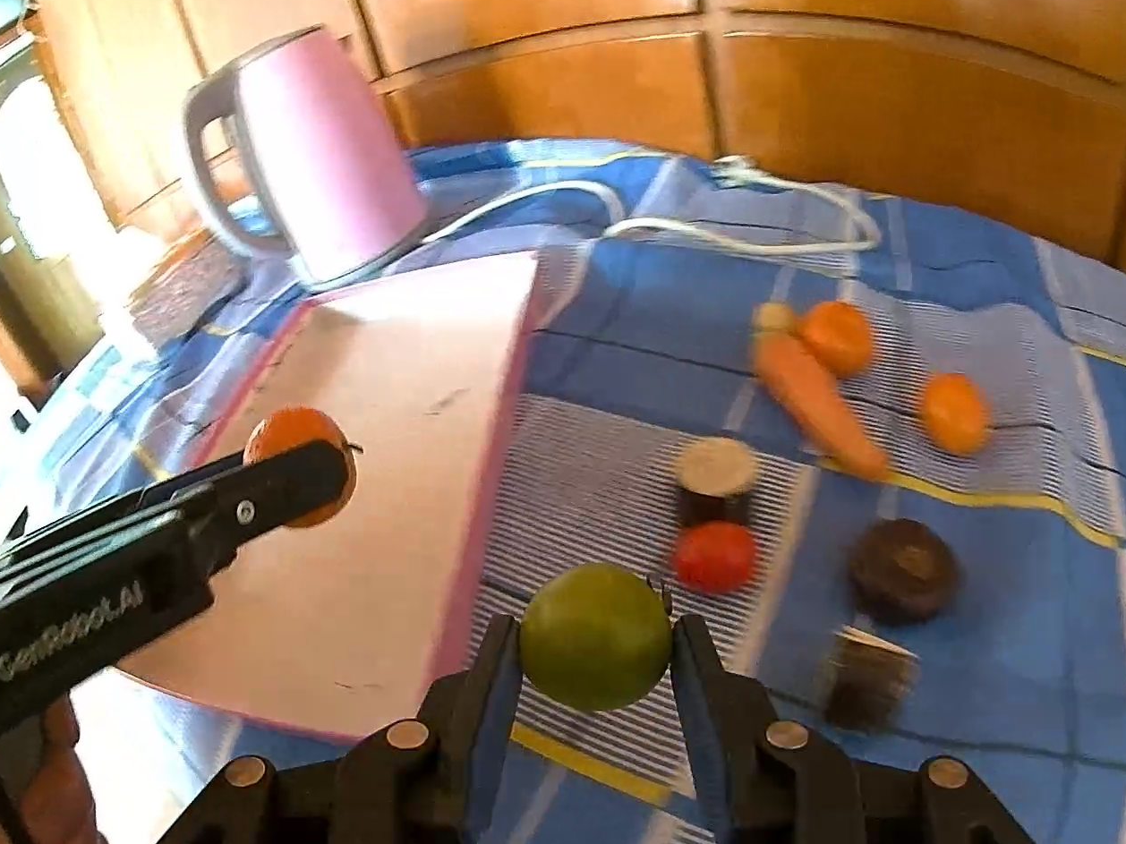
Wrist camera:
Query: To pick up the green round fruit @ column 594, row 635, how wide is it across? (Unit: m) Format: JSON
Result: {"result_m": 0.032}
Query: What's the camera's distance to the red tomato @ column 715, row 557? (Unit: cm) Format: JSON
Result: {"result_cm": 18.7}
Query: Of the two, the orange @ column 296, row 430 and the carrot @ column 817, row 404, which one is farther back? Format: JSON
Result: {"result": "carrot"}
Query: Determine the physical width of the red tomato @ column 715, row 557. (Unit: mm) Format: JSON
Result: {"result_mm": 31}
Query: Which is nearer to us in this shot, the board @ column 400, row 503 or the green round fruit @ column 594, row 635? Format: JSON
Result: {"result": "green round fruit"}
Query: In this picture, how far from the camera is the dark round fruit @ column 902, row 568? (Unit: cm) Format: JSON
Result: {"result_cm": 16.7}
